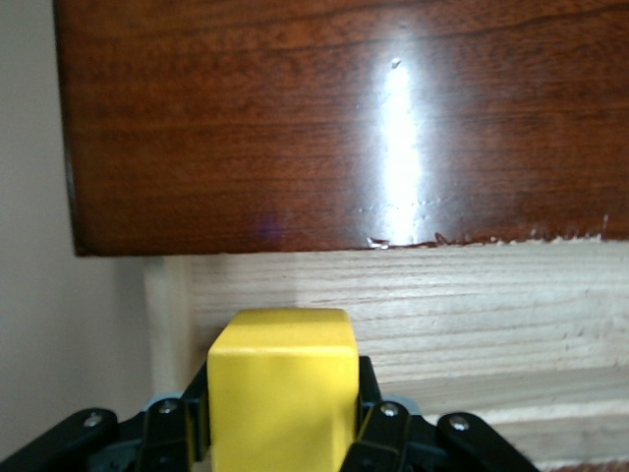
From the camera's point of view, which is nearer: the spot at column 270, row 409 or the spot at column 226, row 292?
spot at column 270, row 409
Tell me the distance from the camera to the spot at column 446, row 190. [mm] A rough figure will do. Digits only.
146
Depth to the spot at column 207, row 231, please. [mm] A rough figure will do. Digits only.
139
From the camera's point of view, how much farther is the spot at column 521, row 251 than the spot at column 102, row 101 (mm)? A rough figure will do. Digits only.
107
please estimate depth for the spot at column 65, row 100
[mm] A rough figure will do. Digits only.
133
